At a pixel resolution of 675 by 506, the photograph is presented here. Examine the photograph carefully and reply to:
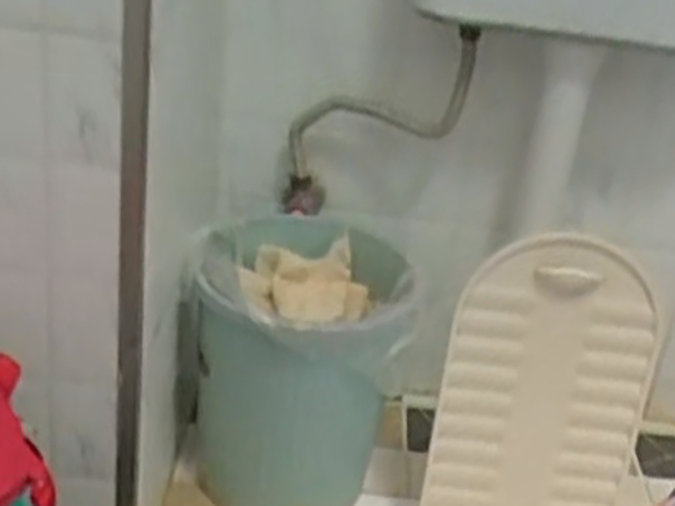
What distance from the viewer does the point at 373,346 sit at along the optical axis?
103.3cm

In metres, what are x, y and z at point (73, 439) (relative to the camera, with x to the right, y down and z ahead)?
(-0.236, 0.167, 0.919)

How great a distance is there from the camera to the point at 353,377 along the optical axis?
1059 millimetres

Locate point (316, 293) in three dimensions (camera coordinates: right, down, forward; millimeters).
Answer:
(-23, 46, 1153)

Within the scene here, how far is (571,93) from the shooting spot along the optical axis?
110.7 cm

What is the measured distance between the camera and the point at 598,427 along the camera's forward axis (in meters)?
1.04

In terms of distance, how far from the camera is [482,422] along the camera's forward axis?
1.04 meters

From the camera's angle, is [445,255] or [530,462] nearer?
[530,462]

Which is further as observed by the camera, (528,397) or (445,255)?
(445,255)

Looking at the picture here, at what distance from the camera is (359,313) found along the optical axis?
3.630ft

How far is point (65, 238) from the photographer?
816 millimetres

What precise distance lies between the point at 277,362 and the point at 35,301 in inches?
9.87

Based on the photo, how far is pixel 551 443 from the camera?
1.05 m

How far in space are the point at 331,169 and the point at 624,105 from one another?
35.0 centimetres

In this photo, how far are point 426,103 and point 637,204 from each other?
0.29 metres

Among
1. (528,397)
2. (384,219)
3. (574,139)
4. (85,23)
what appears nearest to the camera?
(85,23)

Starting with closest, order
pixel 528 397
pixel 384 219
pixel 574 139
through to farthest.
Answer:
1. pixel 528 397
2. pixel 574 139
3. pixel 384 219

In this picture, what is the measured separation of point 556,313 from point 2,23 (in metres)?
0.57

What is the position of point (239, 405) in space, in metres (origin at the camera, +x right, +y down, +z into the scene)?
(-0.102, 0.159, 1.056)

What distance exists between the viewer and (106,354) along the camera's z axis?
859mm

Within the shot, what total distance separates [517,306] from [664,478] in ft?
1.39

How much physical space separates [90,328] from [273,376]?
225mm
